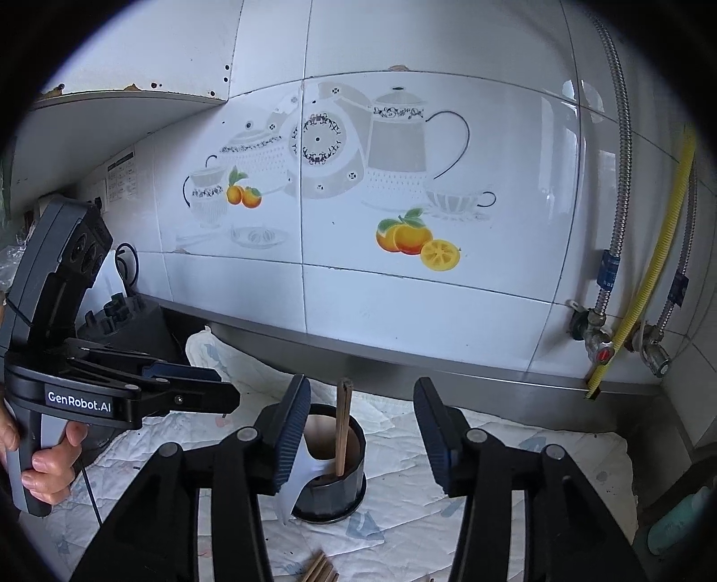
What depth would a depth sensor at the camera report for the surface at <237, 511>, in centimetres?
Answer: 5 cm
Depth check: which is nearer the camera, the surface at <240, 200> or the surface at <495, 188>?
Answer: the surface at <495, 188>
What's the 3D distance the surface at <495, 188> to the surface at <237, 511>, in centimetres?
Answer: 33 cm
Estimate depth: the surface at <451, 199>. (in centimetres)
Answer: 28 cm
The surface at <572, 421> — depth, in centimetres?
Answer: 31 cm
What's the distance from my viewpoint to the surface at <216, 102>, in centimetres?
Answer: 27 cm
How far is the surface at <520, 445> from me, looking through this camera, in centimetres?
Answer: 31 cm
